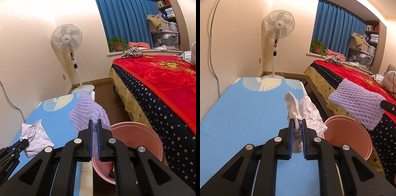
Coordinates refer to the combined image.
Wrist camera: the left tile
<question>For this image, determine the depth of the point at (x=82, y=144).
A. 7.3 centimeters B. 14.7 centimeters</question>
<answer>A.</answer>
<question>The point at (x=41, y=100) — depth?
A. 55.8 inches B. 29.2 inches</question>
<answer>B.</answer>
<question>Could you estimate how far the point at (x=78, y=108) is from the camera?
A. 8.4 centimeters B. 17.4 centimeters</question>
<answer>B.</answer>
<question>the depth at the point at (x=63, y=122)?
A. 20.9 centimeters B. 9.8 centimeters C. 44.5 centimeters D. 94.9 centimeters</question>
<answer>C.</answer>
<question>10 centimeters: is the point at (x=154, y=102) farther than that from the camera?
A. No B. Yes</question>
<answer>B.</answer>
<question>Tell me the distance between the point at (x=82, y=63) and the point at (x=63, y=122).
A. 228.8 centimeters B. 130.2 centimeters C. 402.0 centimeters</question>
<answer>B.</answer>
